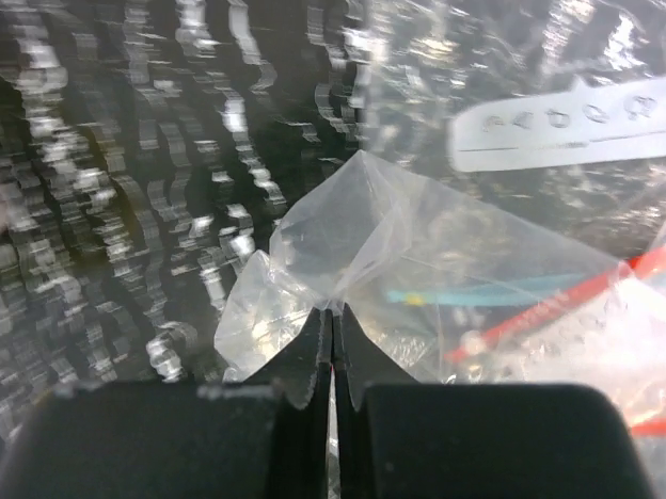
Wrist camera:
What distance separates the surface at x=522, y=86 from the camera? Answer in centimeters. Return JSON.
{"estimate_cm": 27.3}
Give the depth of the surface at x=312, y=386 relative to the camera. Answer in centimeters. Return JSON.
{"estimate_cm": 7.6}
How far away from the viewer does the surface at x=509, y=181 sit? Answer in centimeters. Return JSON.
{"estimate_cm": 28.1}
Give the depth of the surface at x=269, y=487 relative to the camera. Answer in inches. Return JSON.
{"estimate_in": 1.4}
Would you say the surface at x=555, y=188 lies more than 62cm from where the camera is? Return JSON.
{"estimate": false}
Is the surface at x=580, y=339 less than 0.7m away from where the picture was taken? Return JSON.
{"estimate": true}
